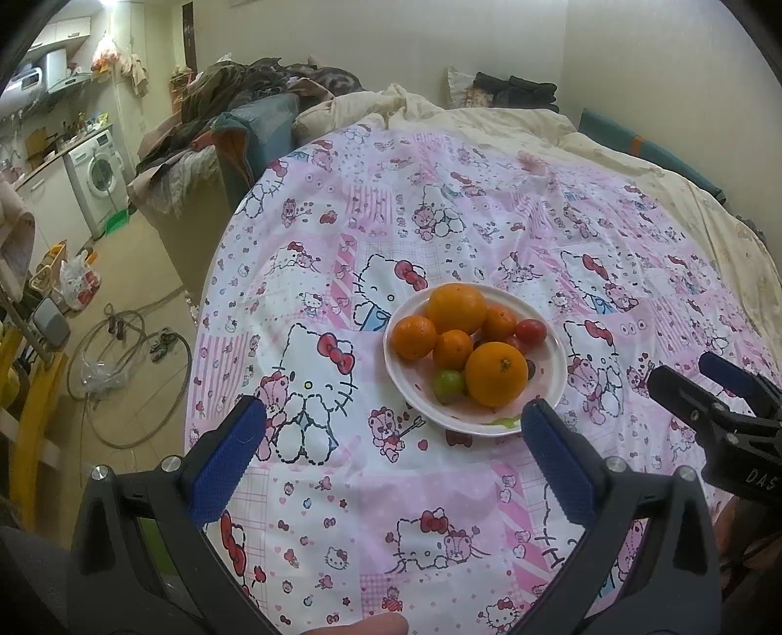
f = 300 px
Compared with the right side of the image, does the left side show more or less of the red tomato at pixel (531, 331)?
Less
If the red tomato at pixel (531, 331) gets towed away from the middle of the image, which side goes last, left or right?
Left
